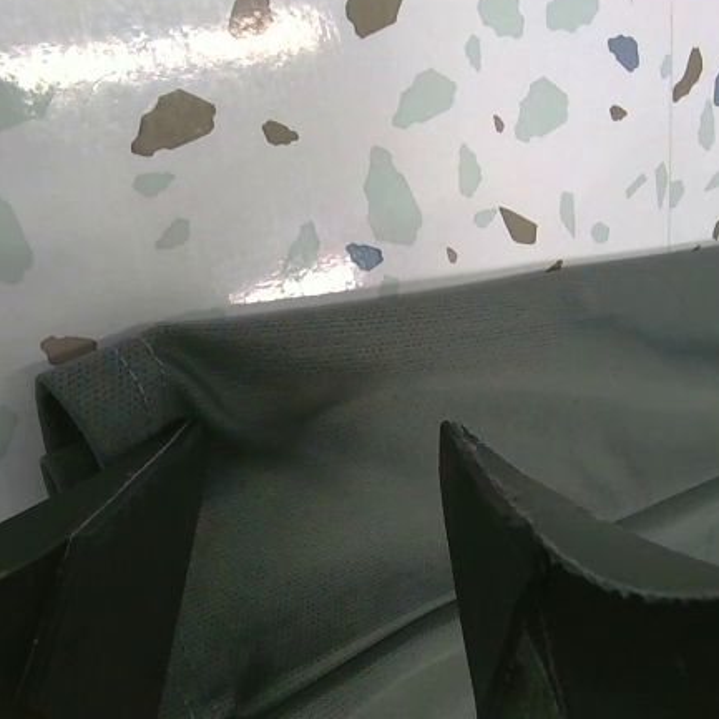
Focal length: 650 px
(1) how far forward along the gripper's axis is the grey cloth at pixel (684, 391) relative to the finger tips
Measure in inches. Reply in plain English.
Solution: The grey cloth at pixel (684, 391): 2.5 in.
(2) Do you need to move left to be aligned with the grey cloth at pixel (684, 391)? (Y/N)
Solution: N
